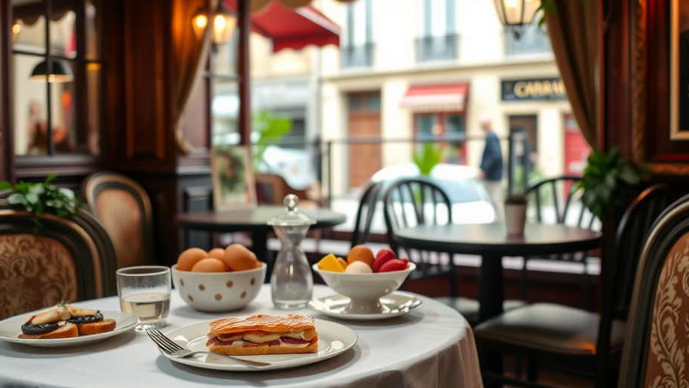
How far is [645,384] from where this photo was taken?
1443 mm

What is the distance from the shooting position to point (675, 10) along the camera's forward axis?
284 cm

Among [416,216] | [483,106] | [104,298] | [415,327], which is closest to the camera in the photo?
[415,327]

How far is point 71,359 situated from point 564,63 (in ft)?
10.2

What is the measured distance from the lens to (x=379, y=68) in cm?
1843

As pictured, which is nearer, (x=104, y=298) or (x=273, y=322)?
(x=273, y=322)

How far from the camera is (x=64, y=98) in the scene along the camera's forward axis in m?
4.11

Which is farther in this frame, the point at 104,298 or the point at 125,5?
the point at 125,5

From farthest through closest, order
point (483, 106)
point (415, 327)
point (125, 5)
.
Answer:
point (483, 106) > point (125, 5) > point (415, 327)

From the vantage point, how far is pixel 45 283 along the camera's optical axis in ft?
5.70

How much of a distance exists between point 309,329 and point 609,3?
8.37 ft

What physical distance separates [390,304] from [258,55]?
2016cm

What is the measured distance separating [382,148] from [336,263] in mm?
16269

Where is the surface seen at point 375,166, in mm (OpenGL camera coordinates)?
(806, 719, -17607)

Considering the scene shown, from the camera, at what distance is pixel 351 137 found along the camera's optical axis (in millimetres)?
18484

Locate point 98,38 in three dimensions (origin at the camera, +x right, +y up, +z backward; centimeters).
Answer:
(-161, 101, -436)

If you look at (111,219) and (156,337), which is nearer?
(156,337)

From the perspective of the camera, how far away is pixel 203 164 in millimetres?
4620

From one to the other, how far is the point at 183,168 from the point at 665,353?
11.4 feet

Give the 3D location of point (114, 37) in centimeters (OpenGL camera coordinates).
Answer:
(-153, 104, -443)

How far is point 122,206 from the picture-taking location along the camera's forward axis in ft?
12.3

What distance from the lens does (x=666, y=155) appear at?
2.92 meters

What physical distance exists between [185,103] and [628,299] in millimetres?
2988
